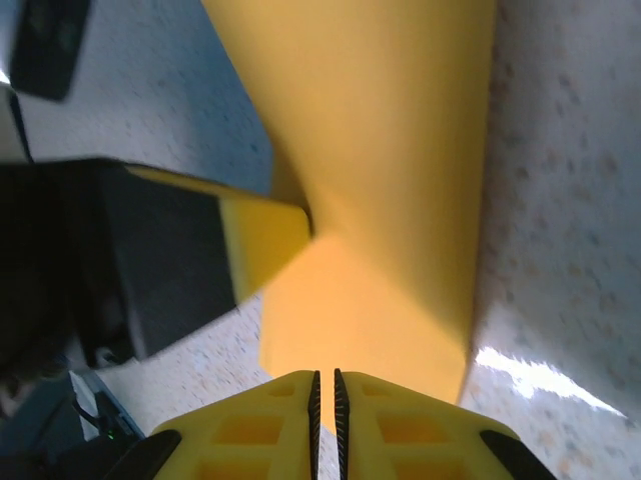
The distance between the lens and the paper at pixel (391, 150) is 11 cm.
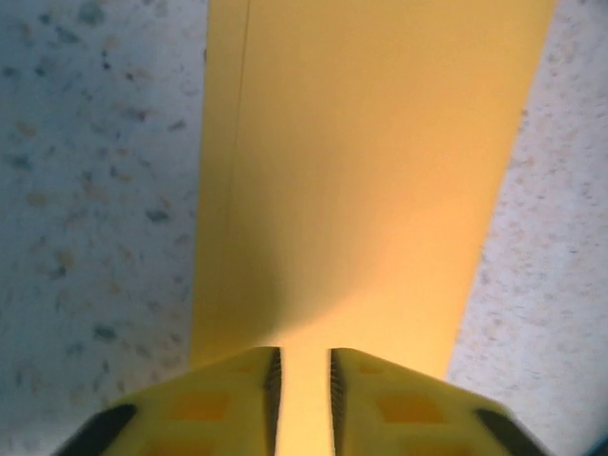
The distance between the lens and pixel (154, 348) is 8 cm.
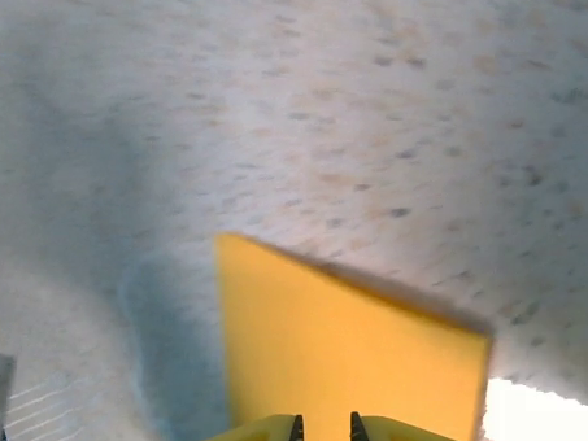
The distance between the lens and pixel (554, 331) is 9 cm.
